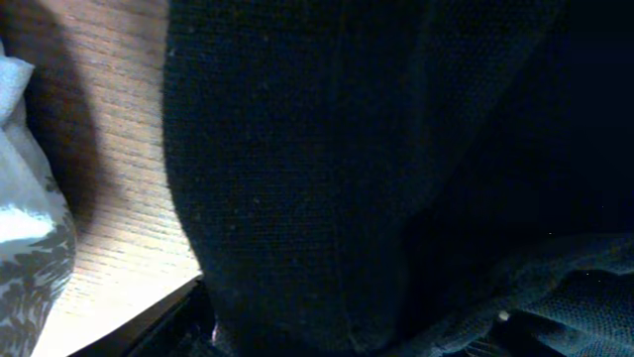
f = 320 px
> Given the fingertips' 3 centimeters straight-line range, does the white printed garment located at (36, 222) lie out of range?
yes
> Horizontal direction for moving the white printed garment located at (36, 222) to the black cloth located at (403, 199)? (left/right)
right
